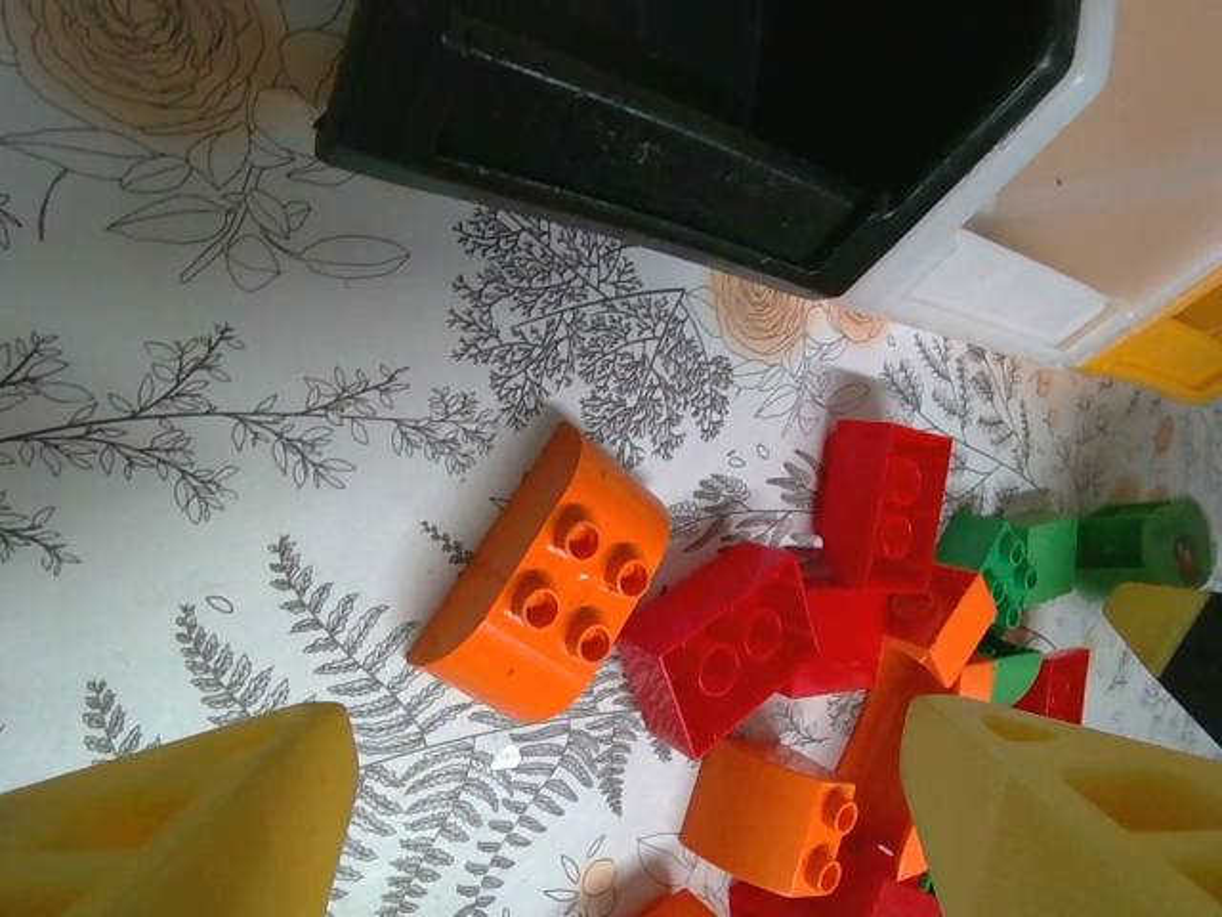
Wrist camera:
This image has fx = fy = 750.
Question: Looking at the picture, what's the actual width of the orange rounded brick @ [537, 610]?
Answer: around 3.6 centimeters

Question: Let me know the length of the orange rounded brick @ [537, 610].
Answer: around 5.8 centimeters

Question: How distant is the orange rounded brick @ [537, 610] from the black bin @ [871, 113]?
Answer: around 13.2 centimeters

